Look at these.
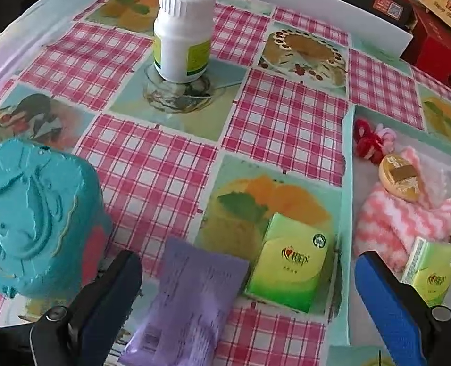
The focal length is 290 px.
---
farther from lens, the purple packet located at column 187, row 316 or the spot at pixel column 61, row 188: The purple packet located at column 187, row 316.
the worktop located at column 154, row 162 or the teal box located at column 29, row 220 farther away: The worktop.
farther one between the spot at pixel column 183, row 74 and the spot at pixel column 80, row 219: The spot at pixel column 183, row 74.
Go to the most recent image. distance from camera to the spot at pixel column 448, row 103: 0.364 m.
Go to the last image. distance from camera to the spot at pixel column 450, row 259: 0.177 m.
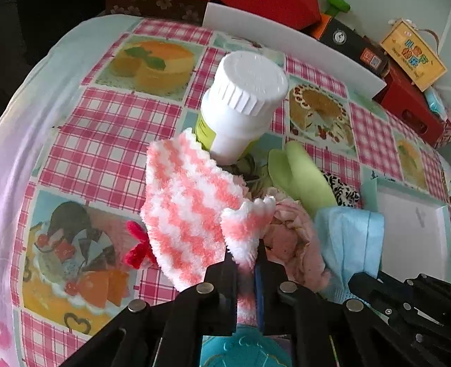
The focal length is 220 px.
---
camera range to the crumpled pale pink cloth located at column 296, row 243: 0.138 m.
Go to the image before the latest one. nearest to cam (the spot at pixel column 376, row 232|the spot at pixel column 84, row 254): The spot at pixel column 84, row 254.
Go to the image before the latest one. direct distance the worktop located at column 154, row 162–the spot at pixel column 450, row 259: 0.264 m.
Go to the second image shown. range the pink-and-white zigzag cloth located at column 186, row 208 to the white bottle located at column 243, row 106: 0.074 m.
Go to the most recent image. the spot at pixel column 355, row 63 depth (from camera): 0.331 m.
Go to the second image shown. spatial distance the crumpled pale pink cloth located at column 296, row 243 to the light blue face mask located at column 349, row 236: 0.047 m.
